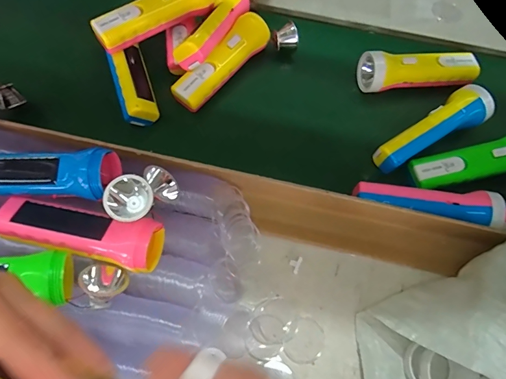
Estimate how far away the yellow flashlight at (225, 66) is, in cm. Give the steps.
Edges: (264, 20), (180, 103)
True span ≈ 16.0 cm
Apparent span = √((264 - 180)² + (103 - 20)²) = 118 px
Focal length ≈ 360 px
Distance = focal length · true span / apparent span = 360 · 16.0 / 118 = 48.8 cm
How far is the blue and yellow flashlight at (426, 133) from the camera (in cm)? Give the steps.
Edges: (372, 158), (491, 95)
True span ≈ 17.2 cm
Apparent span = √((491 - 372)² + (158 - 95)²) = 135 px
Distance = focal length · true span / apparent span = 360 · 17.2 / 135 = 45.9 cm
